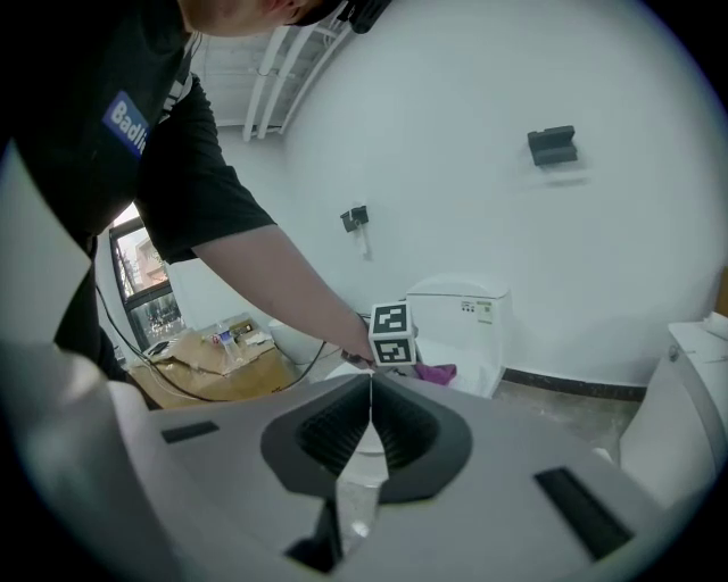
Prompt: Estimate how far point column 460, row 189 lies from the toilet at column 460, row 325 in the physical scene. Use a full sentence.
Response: The distance separating the toilet at column 460, row 325 and point column 460, row 189 is roughly 0.589 metres.

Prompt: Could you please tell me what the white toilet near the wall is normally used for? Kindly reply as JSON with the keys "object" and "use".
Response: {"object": "toilet", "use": "disposing of human waste by flushing it away"}

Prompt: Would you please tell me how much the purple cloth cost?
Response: I'm sorry, but the photo can't show how much the cloth cost.

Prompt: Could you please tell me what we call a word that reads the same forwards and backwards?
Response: A word that reads the same forwards and backwards is called a palindrome.

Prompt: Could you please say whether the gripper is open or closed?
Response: The gripper looks closed, as the tips of its two fingers meet.

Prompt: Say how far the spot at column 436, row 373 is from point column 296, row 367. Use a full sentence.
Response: The distance separating the spot at column 436, row 373 and point column 296, row 367 is roughly 1.407 metres.

